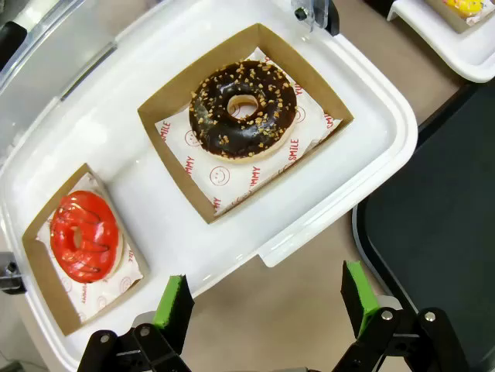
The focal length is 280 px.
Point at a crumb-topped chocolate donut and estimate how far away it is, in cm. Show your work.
Location: (253, 81)
Endpoints: (196, 135), (291, 87)
Size in the image = √((291 - 196)² + (135 - 87)²) = 106 px
Real size ≈ 8.9 cm
Distance from the camera = focal length · real size / size in the image = 280 · 8.9 / 106 = 23.5 cm
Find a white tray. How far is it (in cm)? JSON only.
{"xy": [93, 128], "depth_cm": 28.4}
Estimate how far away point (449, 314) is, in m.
0.21
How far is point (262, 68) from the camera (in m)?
0.22
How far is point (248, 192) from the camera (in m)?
0.23
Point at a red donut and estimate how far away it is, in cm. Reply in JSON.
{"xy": [87, 248], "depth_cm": 22.5}
